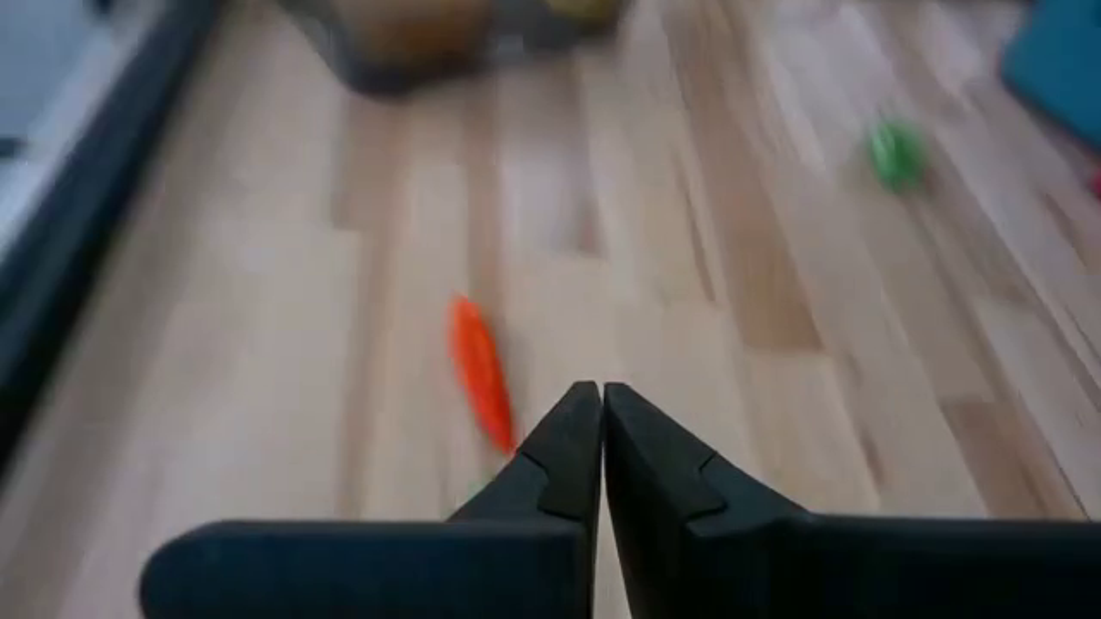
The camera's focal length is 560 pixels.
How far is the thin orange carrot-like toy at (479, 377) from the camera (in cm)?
19.5
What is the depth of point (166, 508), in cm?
15.8
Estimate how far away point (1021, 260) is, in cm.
28.2
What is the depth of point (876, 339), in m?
0.238
